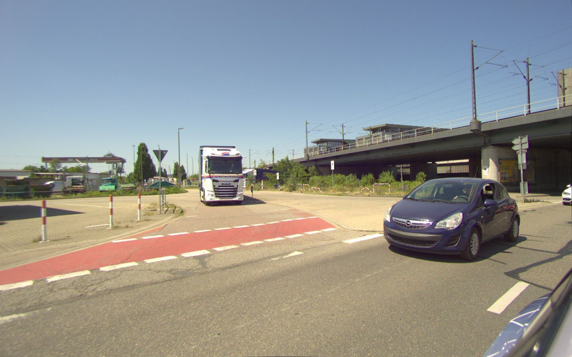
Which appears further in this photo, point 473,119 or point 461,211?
point 473,119

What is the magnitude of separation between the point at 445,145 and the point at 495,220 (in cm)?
3492

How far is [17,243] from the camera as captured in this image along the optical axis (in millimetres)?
7394

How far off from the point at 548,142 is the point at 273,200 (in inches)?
1242

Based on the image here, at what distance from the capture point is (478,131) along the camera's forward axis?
32.5 metres

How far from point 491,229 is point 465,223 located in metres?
1.08

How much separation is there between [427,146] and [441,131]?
4.89 meters

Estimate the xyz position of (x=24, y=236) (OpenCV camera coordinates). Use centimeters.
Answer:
(-734, 168, 844)

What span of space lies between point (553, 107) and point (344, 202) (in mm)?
20768

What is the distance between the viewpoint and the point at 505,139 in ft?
97.7

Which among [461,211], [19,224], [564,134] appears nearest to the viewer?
[461,211]

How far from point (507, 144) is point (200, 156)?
1268 inches

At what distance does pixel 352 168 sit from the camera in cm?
7521

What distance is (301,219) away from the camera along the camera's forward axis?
11.0m

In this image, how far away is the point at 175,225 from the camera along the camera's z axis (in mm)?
9893

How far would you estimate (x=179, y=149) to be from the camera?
158ft

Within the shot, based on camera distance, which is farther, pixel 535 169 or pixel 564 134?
pixel 535 169

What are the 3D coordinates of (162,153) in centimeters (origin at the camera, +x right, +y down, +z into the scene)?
(-710, -124, 1759)

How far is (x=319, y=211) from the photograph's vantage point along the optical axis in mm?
14232

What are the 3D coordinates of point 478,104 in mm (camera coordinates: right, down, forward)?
(19860, -6896, 29841)

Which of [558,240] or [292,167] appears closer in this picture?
[558,240]

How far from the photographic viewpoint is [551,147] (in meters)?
35.8

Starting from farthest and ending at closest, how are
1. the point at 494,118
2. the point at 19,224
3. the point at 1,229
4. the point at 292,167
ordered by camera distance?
1. the point at 292,167
2. the point at 494,118
3. the point at 19,224
4. the point at 1,229
